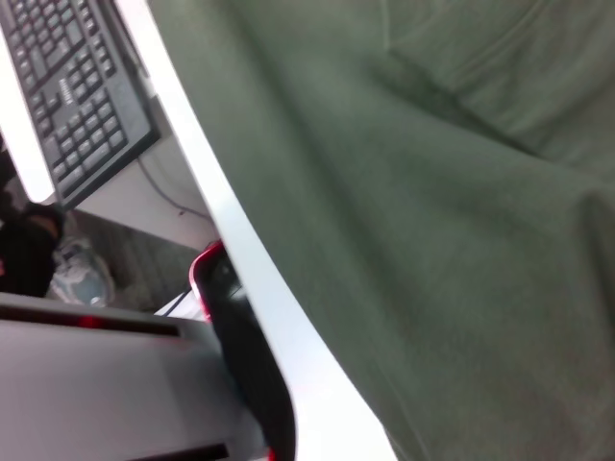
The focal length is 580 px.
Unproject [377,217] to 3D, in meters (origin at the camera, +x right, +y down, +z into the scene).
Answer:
(0.027, -0.007, 0.241)

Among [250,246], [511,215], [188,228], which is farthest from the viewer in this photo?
[188,228]

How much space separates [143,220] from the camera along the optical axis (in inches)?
28.72

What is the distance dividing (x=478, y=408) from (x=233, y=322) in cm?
49.2

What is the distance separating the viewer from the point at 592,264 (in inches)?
8.00

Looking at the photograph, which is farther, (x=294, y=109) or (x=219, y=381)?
(x=219, y=381)

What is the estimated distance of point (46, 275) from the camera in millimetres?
1063

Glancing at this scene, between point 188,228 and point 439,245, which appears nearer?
point 439,245

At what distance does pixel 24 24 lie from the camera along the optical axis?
0.647 meters

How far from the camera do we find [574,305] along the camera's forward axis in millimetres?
203

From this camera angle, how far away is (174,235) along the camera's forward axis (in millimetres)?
802

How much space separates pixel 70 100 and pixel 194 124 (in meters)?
0.355

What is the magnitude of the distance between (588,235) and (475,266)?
0.040 meters

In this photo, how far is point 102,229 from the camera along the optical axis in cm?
130.0

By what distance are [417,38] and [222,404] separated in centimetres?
49.9

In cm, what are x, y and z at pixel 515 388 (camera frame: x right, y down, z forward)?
(7.1, 5.5, 20.6)

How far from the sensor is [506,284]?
21.4cm

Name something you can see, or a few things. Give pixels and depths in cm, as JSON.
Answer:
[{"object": "keyboard", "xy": [72, 86], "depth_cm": 59.5}]
